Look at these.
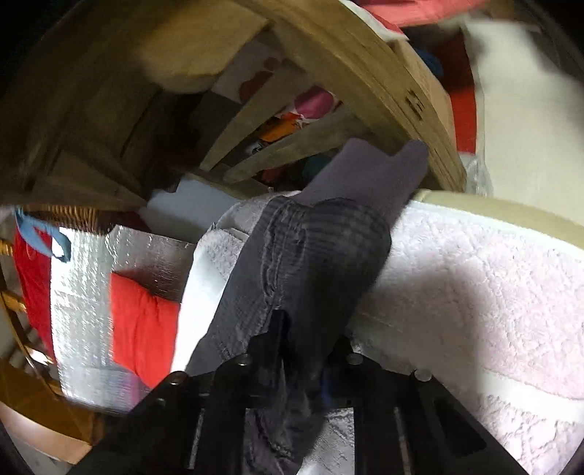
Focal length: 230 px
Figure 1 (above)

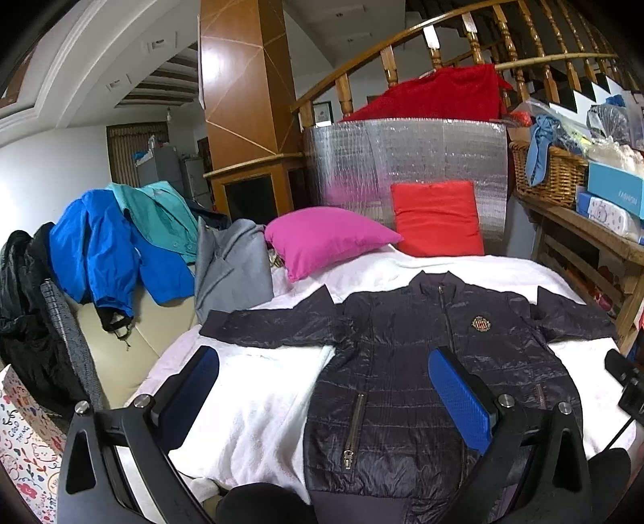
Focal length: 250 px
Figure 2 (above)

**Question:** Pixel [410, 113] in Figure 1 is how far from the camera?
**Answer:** That's 163 mm.

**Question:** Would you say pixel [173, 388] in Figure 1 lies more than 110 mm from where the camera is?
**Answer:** no

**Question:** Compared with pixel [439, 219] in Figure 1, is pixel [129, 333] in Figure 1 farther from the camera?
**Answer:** yes

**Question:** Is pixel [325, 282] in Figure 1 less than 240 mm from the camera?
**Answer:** yes

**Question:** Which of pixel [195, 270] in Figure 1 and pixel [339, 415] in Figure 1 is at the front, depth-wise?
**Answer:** That's pixel [339, 415] in Figure 1.

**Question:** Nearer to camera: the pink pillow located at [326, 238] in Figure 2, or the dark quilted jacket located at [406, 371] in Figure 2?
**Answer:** The dark quilted jacket is closer to the camera.

